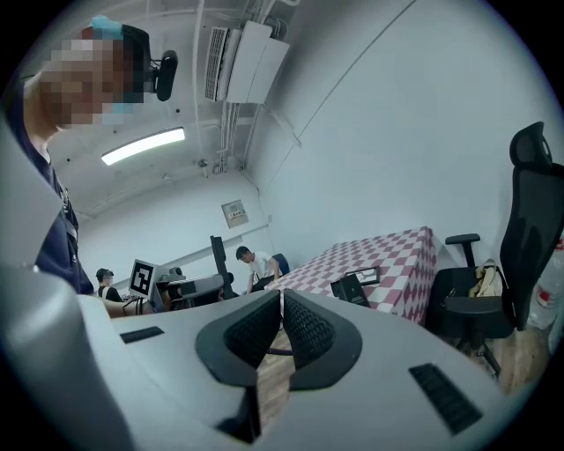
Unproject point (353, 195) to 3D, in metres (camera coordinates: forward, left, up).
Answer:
(1.155, -0.677, 0.280)

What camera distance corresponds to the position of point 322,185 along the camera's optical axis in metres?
1.435

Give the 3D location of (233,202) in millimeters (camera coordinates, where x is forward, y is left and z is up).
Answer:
(2866, 1076, 507)

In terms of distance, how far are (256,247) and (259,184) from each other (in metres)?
1.389

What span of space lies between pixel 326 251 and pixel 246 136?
2.554 metres

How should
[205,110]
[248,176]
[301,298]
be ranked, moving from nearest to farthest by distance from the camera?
[301,298] < [205,110] < [248,176]

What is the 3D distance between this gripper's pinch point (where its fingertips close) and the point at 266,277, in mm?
2144

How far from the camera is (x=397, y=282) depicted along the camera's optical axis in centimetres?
42.3

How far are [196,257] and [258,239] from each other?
138.1 cm

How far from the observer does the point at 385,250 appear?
0.740 m

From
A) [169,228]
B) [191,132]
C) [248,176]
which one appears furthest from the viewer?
[248,176]

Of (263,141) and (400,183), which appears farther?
(263,141)

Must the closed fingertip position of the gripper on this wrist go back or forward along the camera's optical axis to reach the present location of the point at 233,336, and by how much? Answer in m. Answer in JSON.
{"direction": "back", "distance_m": 0.056}

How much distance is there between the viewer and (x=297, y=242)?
235.2 cm

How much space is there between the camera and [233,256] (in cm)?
268.2

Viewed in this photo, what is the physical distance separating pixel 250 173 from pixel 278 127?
1.604m

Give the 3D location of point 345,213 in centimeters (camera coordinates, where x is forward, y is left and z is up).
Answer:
(130.4, -66.3, 11.6)

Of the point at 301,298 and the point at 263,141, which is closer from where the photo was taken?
the point at 301,298

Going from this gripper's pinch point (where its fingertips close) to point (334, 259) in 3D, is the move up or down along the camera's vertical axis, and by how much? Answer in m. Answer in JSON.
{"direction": "down", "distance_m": 0.245}

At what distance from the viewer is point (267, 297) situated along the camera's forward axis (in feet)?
0.301

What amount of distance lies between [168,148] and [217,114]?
99.3 cm

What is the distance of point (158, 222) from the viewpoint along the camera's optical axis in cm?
215.2

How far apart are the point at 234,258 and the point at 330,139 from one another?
8.634ft

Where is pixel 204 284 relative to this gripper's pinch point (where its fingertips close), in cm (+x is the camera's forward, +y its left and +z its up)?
(7.8, 11.7, -4.1)

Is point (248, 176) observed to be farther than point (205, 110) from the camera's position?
Yes

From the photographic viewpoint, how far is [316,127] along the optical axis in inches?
46.66

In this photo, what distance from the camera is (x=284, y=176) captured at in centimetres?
200.7
